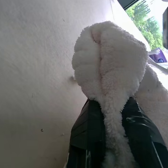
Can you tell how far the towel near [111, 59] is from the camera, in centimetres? 7.9 cm
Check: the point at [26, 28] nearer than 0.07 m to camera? No
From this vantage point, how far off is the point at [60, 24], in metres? 0.167 m
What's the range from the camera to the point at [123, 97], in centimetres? 6.8 cm
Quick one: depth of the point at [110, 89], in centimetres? 7.2 cm
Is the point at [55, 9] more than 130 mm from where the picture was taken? Yes
